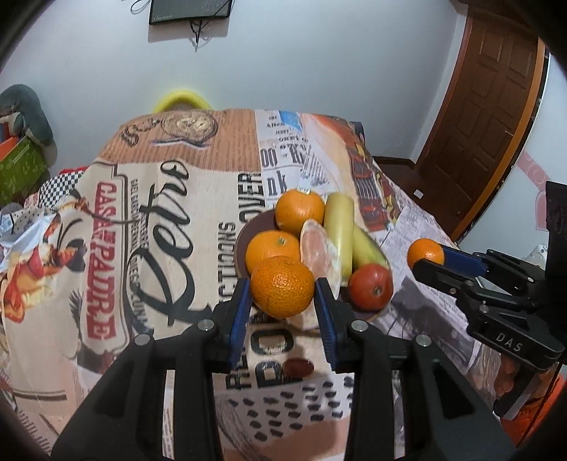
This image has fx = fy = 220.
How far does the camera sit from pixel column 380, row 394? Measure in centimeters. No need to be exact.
4 centimeters

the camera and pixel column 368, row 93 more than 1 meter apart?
Yes

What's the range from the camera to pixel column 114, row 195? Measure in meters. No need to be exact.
0.26 meters

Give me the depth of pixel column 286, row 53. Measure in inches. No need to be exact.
36 inches

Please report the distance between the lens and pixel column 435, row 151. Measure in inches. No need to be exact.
64 inches

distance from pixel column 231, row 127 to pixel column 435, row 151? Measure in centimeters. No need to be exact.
204 centimeters

